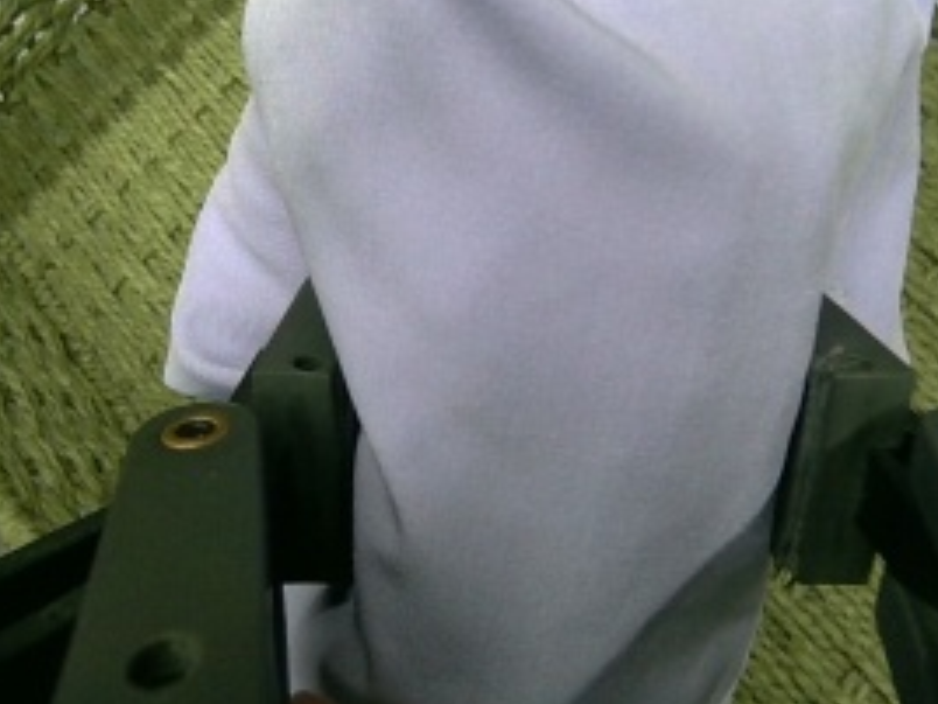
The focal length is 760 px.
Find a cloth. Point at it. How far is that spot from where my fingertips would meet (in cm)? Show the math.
Where the fingertips would meet: at (558, 345), depth ≈ 11.4 cm
Cloth: at (579, 141), depth ≈ 6.9 cm
Ahead = object depth - fingertip depth = 6.9 - 11.4 = -4.5 cm
Right of the fingertips ≈ -0.2 cm
Down from the fingertips ≈ -2.1 cm
Total distance = sqrt(ahead^2 + right^2 + down^2) = sqrt((-4.5)^2 + (-0.2)^2 + (-2.1)^2) = 5.0 cm
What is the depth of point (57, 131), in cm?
26.6
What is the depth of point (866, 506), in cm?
7.7
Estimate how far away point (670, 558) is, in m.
0.077
